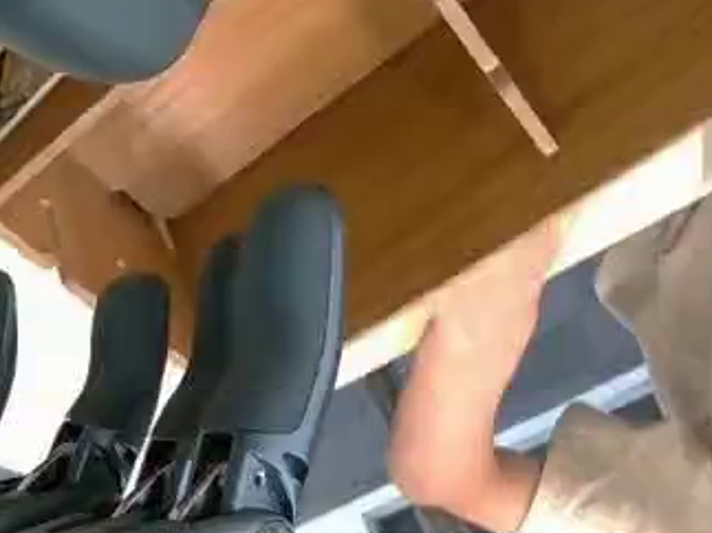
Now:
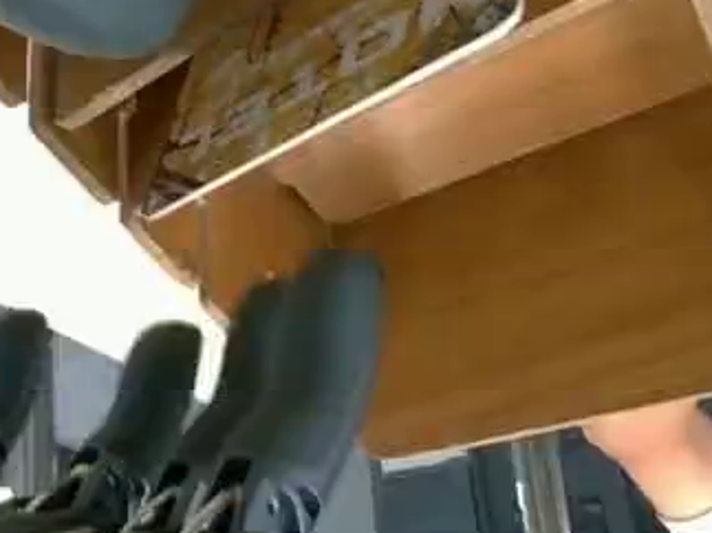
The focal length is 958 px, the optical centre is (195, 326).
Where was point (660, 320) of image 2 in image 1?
[442, 210]
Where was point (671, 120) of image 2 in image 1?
[413, 59]
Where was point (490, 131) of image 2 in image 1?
[274, 101]
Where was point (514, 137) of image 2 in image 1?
[296, 104]
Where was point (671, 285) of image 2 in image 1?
[443, 181]
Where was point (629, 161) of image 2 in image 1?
[389, 100]
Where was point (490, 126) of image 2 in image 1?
[273, 97]
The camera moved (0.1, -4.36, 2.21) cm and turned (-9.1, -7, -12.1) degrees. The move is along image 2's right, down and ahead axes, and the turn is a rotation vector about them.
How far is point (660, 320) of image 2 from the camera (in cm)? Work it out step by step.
Same point in image 1: (442, 210)
Lens distortion: small
With the camera's turn undone = (442, 210) rotated by (9.1, 7, 12.1) degrees = (617, 116)
Disparity in y = 116 − 320 = -204 px
Pixels from centre = 116 − 326 = -210 px
Depth = (focal length × move down − pixels from centre × move ahead) / disparity = (958 × (-4.36) − (-210) × 2.21) / (-204) = (-4176.88 − (-464.1)) / (-204) = -3712.78 / (-204) = 18.2 cm
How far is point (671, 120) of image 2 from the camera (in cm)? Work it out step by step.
Same point in image 1: (413, 59)
Lens distortion: small
With the camera's turn undone = (413, 59) rotated by (9.1, 7, 12.1) degrees = (630, -57)
Disparity in y = -57 − 120 = -177 px
Pixels from centre = -57 − 326 = -383 px
Depth = (focal length × move down − pixels from centre × move ahead) / disparity = (958 × (-4.36) − (-383) × 2.21) / (-177) = (-4176.88 − (-846.43)) / (-177) = -3330.45 / (-177) = 18.8 cm
